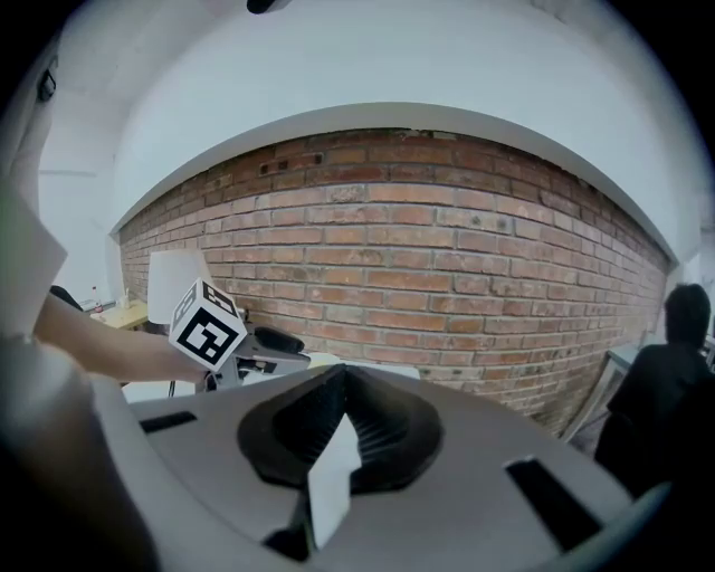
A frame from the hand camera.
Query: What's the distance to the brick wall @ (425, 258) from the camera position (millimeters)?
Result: about 416 millimeters
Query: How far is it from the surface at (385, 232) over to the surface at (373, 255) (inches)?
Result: about 2.6 inches
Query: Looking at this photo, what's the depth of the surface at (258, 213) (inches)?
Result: about 18.9 inches
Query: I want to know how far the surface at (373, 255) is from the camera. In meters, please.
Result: about 0.440 meters
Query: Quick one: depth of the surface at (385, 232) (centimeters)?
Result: about 42.3 centimeters
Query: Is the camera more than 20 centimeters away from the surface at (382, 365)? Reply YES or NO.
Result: YES
